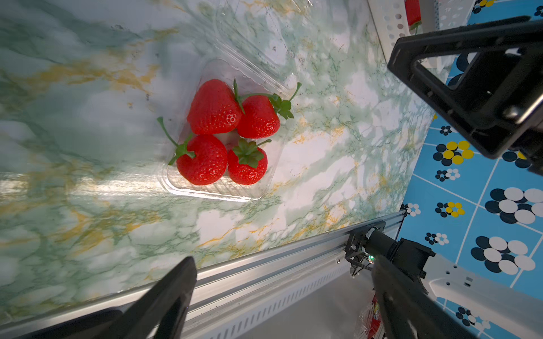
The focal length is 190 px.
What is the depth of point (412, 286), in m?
0.07
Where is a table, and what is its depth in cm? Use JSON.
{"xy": [87, 123], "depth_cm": 12.6}
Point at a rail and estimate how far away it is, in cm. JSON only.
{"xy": [264, 263], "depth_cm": 28.1}
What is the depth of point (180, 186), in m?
0.17
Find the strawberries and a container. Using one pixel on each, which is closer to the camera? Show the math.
Strawberries: pixel (214, 108), depth ≈ 14.9 cm
Container: pixel (217, 192), depth ≈ 20.0 cm
Depths: 14.9 < 20.0
Closer to the camera: strawberries
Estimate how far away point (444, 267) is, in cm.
36.1
